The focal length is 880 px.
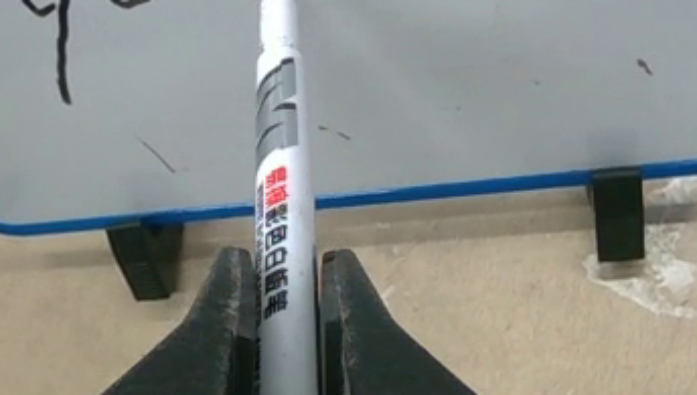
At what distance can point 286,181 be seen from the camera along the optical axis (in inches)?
5.90

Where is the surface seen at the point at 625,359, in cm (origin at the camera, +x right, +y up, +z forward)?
(7.8, -4.6, 25.6)

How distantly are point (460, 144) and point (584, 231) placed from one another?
0.173 ft

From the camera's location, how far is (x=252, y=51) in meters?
0.228

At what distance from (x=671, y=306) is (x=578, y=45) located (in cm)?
8.7

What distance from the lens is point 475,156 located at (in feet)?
0.822

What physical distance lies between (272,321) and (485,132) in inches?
5.32

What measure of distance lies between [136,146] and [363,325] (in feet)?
0.564

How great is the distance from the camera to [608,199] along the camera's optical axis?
0.245 meters

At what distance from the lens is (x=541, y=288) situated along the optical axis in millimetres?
269

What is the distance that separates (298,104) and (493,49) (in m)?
0.073

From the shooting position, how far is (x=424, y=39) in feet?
0.719

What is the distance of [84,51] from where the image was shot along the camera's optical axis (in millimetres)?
234

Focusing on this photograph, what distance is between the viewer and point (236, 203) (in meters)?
0.279

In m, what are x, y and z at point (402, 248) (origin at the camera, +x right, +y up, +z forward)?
(0.017, -0.016, 0.285)

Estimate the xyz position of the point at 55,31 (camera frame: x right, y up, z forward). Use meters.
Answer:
(-0.078, 0.044, 0.229)

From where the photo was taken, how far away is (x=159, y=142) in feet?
0.855
